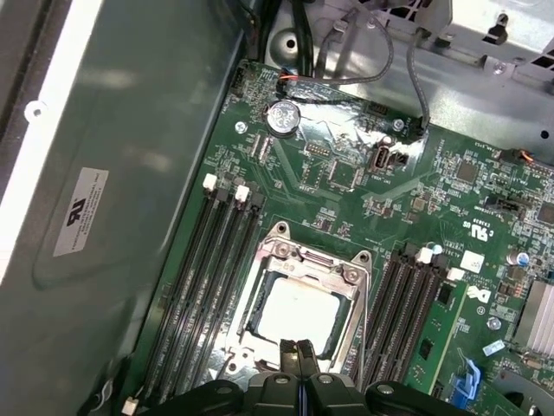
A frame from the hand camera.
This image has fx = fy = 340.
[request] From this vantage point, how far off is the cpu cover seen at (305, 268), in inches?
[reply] ~8.3 in
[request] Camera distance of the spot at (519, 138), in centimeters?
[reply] ~23.1 cm
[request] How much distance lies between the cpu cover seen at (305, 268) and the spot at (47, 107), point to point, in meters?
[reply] ~0.165 m
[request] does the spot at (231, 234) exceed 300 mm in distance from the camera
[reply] no
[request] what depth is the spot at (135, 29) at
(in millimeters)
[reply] ~103 mm
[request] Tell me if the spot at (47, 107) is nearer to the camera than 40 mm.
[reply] no
